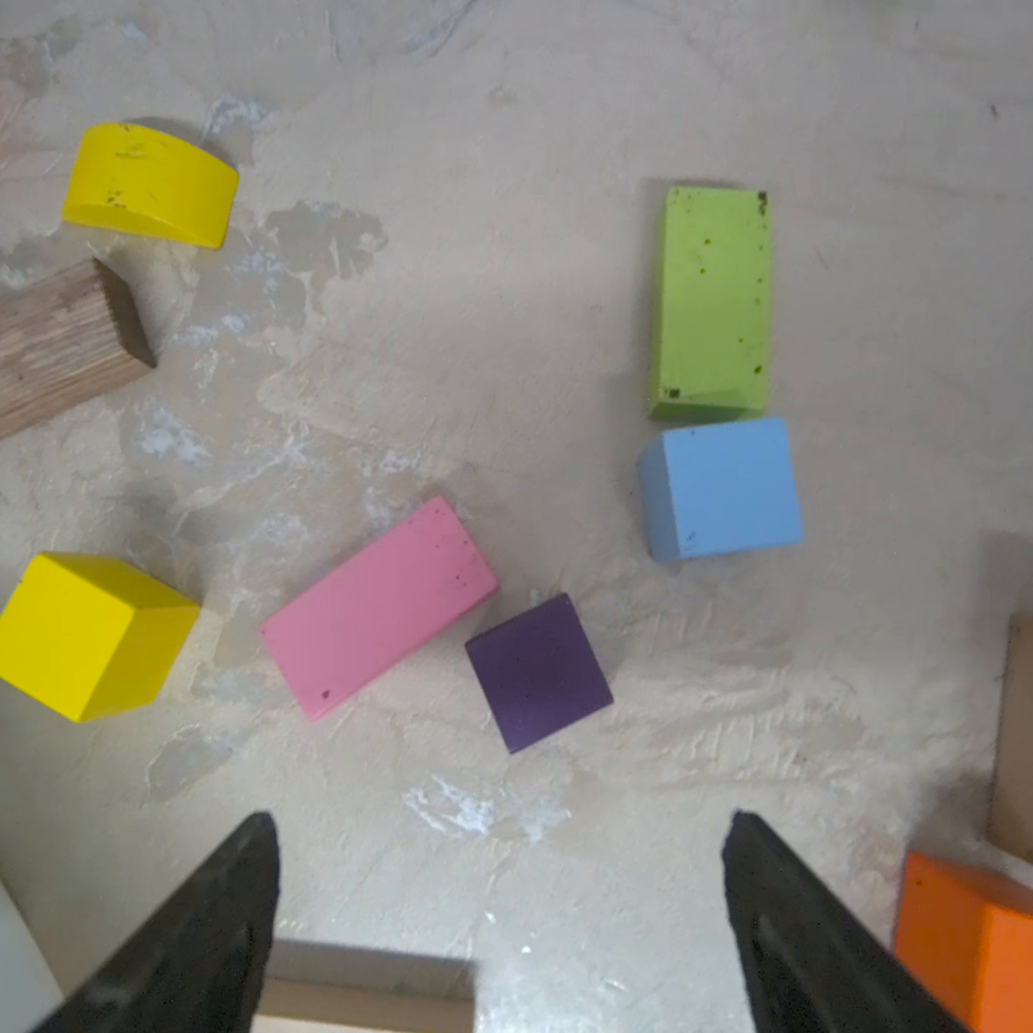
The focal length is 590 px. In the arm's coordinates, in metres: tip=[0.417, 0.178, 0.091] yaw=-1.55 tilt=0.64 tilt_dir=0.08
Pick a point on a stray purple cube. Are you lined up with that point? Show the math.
Stray purple cube: at (538, 669)
Spot straight below the gripper: (517, 764)
Error right in the image ~ 0.006 m
Error up in the image ~ 0.025 m
Image right, in the arm's axes = (cos(yaw), sin(yaw)) = (cos(-1.55), sin(-1.55)) = (0.021, -1.000)
Image up, in the arm's axes = (-sin(yaw), cos(yaw)) = (1.000, 0.021)
Move = error right * image right + error up * image up = 0.006 * (0.021, -1.000) + 0.025 * (1.000, 0.021) = (0.025, -0.005) m
Goal = tip + move = (0.417, 0.178) + (0.025, -0.005) = (0.442, 0.173) m
Length of the move = sqrt(0.025**2 + (-0.005)**2) = 0.025 m
Lined up (within 0.02 m)? 0.025 >= 0.02, so no
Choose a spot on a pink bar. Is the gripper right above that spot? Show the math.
Pink bar: at (376, 607)
Spot straight below the gripper: (517, 764)
Error right in the image ~ -0.038 m
Error up in the image ~ 0.040 m
Image right, in the arm's axes = (cos(yaw), sin(yaw)) = (cos(-1.55), sin(-1.55)) = (0.021, -1.000)
Image up, in the arm's axes = (-sin(yaw), cos(yaw)) = (1.000, 0.021)
Move = error right * image right + error up * image up = -0.038 * (0.021, -1.000) + 0.040 * (1.000, 0.021) = (0.039, 0.039) m
Goal = tip + move = (0.417, 0.178) + (0.039, 0.039) = (0.456, 0.217) m
Length of the move = sqrt(0.039**2 + 0.039**2) = 0.055 m
Lined up (within 0.02 m)? 0.055 >= 0.02, so no
